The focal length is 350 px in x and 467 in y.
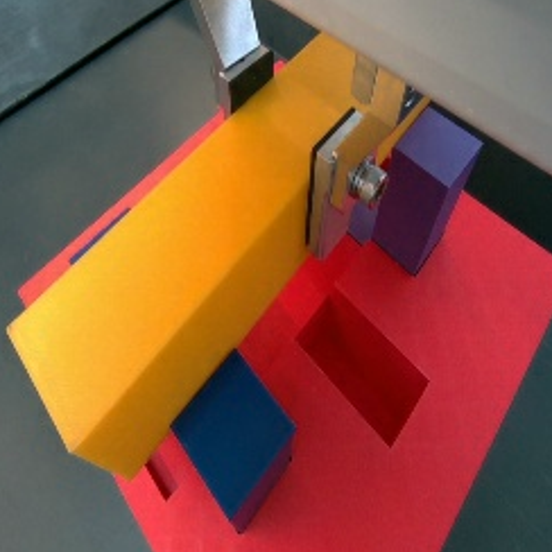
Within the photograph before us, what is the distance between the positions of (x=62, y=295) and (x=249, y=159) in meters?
0.065

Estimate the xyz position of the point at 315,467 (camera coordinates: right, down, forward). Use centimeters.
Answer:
(1.8, 6.6, 16.3)

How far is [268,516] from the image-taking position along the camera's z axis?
15.5cm

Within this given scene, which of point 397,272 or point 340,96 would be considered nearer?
point 340,96

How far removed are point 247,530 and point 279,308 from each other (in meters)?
0.089

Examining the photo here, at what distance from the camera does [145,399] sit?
95 mm

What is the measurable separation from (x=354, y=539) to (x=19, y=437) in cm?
21.3

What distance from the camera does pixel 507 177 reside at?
0.866ft

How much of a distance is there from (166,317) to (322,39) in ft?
0.361

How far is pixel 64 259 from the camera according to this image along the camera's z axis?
0.703ft

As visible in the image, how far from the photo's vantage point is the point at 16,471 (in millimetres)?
216

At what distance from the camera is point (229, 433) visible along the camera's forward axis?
0.383ft

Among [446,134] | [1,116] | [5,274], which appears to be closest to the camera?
[446,134]

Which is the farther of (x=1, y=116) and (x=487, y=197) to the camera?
(x=1, y=116)

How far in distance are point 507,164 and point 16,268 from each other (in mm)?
384

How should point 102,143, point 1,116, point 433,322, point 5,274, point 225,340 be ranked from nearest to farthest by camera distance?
point 225,340, point 433,322, point 5,274, point 102,143, point 1,116

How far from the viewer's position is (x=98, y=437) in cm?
8.5

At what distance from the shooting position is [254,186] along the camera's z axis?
114mm

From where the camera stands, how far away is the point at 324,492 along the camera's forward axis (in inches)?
6.25

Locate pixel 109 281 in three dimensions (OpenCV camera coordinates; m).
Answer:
(-0.047, 0.001, 0.098)

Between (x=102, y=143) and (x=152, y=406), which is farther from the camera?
(x=102, y=143)

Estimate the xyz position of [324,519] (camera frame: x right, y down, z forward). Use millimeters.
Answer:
(21, 80, 154)

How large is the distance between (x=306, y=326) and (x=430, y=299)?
7.0cm
